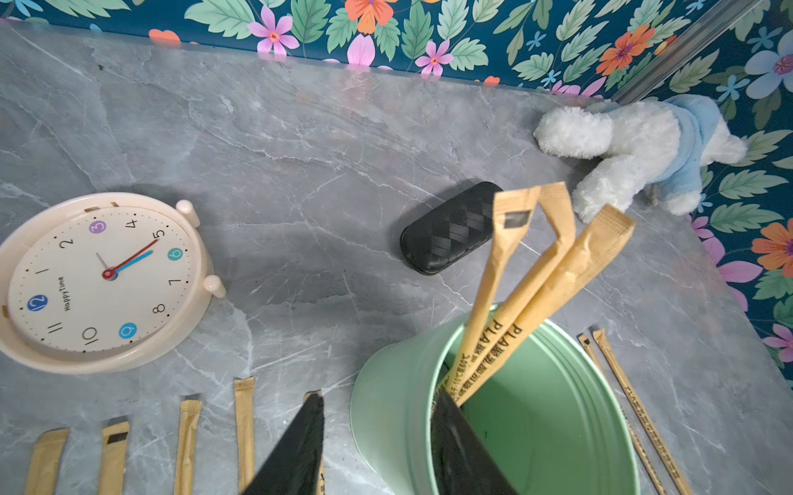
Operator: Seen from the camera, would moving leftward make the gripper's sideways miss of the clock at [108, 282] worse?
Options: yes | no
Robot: no
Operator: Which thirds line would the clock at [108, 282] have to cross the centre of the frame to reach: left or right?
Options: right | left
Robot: right
